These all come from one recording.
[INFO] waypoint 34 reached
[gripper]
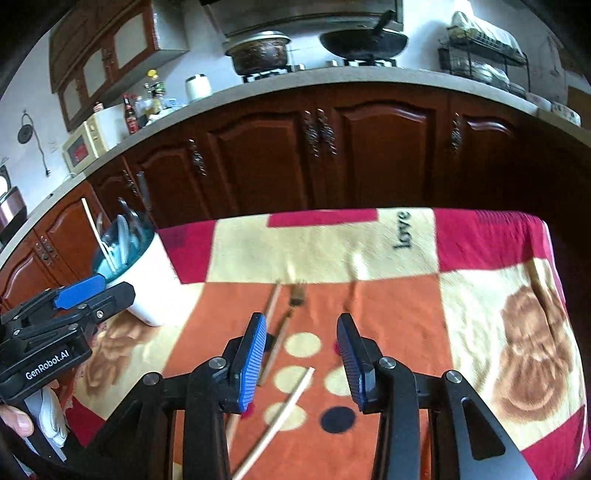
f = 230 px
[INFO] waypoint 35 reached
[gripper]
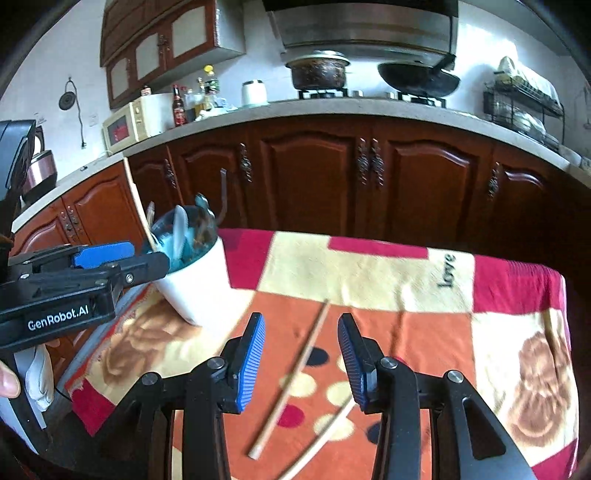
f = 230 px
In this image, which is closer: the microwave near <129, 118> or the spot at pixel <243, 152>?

the spot at pixel <243, 152>

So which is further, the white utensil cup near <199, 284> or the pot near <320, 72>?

the pot

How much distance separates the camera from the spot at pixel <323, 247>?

0.360 m

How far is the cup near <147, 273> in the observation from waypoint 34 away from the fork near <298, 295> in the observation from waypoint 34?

0.199 m

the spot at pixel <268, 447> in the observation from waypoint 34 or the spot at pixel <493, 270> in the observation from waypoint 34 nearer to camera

the spot at pixel <268, 447> in the observation from waypoint 34

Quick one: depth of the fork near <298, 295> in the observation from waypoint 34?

0.295 m

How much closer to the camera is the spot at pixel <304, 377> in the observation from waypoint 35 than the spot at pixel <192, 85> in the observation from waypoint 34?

0.372 m

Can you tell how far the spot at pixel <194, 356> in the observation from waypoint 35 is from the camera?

0.271 m

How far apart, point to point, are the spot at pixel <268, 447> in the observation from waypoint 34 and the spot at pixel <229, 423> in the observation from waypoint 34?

0.047 m

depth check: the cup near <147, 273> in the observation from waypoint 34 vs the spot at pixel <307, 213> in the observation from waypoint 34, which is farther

the spot at pixel <307, 213> in the observation from waypoint 34

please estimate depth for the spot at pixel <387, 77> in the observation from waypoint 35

0.609 m

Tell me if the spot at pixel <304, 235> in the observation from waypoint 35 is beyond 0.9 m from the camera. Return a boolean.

false

